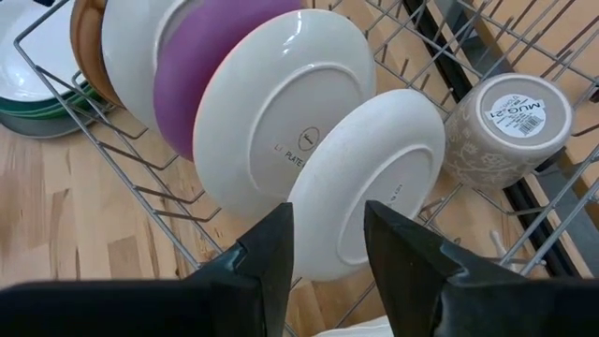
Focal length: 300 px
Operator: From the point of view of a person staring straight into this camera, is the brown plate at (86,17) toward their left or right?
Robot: right
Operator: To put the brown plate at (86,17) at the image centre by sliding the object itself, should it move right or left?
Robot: right
